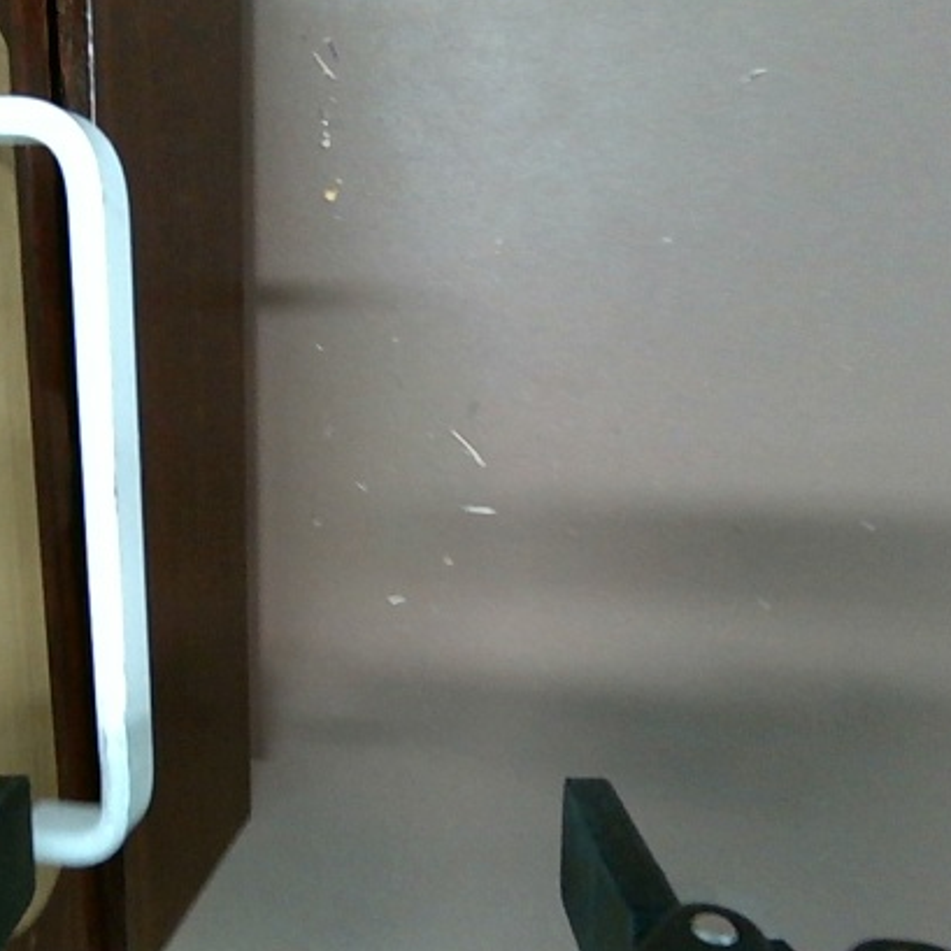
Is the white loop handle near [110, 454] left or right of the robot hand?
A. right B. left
B
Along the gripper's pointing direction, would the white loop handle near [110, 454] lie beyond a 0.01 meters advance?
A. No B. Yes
B
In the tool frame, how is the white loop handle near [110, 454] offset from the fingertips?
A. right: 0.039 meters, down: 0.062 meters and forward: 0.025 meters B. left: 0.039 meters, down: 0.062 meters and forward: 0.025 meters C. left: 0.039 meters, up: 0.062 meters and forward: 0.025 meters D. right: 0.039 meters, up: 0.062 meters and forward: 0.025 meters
C
